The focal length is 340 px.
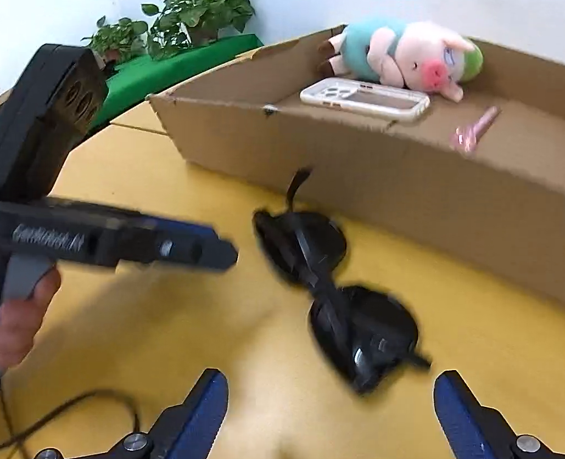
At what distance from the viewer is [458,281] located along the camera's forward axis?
178 millimetres

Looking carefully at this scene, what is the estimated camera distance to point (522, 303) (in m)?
0.155

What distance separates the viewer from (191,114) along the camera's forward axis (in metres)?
0.266

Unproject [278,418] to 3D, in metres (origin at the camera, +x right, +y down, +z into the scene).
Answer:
(-0.004, 0.088, 0.142)

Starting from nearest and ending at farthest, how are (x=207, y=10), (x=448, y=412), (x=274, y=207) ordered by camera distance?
1. (x=448, y=412)
2. (x=274, y=207)
3. (x=207, y=10)

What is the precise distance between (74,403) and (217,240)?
0.145 meters

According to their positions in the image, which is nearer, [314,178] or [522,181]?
[522,181]

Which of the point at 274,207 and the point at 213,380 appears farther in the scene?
the point at 274,207

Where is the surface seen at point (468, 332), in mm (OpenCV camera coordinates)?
(97, 52, 152)

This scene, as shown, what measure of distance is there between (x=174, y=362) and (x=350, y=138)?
159 mm

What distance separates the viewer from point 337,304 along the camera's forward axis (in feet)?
0.527

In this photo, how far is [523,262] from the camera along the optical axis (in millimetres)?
149

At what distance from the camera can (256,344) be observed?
0.577 ft

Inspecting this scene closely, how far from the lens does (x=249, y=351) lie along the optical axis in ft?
0.569

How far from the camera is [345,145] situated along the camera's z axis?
0.185 meters

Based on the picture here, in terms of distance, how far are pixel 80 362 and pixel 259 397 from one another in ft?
0.449

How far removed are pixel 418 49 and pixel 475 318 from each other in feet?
1.075

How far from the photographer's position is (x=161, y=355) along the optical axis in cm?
18.3

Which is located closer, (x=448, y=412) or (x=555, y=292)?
(x=448, y=412)

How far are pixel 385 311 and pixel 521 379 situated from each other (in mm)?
82

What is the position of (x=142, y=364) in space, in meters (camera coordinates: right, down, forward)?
(-0.087, 0.077, 0.181)

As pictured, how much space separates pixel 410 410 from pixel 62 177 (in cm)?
57.6

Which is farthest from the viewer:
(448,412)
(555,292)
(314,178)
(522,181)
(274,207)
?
(274,207)
